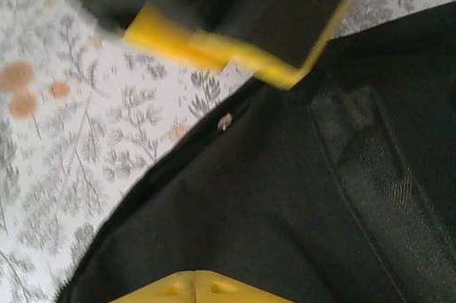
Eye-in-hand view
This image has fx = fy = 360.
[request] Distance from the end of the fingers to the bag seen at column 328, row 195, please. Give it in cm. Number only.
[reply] 12.3
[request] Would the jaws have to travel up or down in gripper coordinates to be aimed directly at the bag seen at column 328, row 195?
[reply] down
